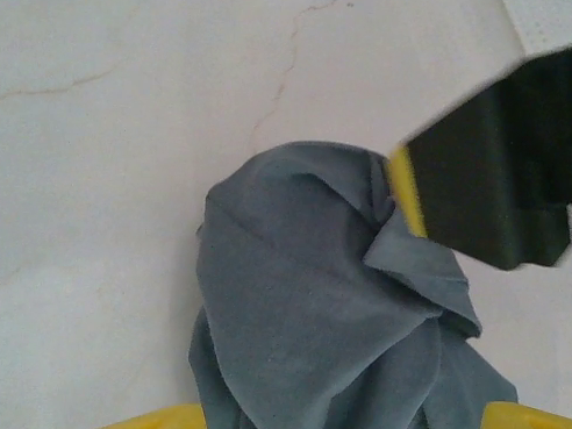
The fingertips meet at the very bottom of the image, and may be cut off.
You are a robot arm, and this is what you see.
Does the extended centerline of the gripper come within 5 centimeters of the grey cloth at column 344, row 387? No
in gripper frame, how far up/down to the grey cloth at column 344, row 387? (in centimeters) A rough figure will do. Down by 8 centimeters
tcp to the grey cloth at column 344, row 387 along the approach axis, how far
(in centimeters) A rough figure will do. Approx. 10 centimeters
